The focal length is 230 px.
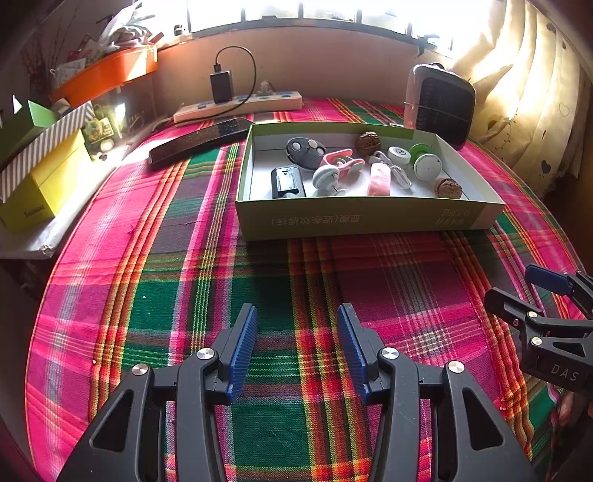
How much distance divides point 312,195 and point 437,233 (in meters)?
0.114

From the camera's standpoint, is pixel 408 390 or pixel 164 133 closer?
pixel 408 390

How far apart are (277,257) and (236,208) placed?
0.043 metres

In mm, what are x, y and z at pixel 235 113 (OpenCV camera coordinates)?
(-116, -264, 367)

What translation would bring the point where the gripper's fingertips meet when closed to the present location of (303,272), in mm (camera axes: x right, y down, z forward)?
(5, -22, 17)

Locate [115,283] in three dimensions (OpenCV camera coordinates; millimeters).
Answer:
(-144, 24, 138)

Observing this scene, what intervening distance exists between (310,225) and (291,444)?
0.133m

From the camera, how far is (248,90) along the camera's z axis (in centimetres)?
45.9

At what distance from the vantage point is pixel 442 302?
0.130m

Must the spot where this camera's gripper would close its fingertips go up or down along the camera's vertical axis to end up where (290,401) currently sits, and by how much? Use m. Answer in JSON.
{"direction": "down", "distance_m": 0.040}

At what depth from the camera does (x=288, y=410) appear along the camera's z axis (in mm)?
94

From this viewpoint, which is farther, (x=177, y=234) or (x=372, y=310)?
(x=177, y=234)

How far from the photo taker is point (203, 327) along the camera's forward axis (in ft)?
0.401

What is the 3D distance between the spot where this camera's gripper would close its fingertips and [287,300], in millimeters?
9

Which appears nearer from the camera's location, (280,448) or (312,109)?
(280,448)

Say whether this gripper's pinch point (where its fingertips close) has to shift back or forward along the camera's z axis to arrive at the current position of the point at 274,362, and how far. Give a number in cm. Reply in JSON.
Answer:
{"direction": "back", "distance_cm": 2.0}

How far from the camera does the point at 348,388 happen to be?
101 mm

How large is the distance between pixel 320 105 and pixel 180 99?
0.373m

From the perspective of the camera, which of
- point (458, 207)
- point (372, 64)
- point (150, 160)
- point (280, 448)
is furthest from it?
point (372, 64)

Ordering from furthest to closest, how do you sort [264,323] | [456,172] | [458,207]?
1. [456,172]
2. [458,207]
3. [264,323]

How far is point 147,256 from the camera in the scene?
15.6 centimetres

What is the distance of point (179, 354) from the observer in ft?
0.361

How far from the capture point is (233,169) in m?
0.229

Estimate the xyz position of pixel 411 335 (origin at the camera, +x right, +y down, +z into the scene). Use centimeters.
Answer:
(6.8, 5.0, 11.8)

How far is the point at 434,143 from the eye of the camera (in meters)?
0.242

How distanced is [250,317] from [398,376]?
71 mm

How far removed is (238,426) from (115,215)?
236 millimetres
